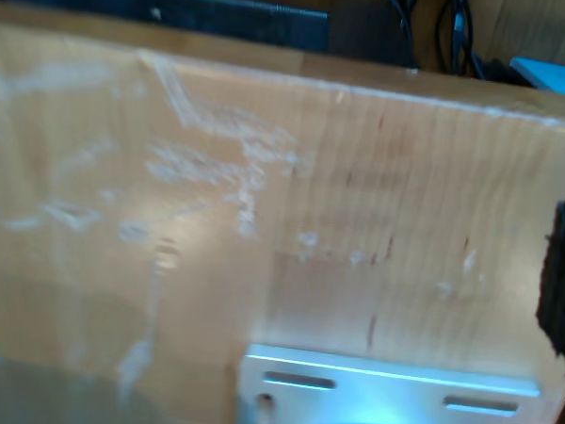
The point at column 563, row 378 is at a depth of 248 mm.
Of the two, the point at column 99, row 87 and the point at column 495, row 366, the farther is the point at column 495, row 366.
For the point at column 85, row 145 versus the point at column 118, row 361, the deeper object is the point at column 118, row 361.
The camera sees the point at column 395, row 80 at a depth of 206 mm.
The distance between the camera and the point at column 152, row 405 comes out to 278 mm.
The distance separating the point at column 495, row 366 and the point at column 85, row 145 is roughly 192 mm.
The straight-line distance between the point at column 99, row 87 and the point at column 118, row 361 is 129 mm.
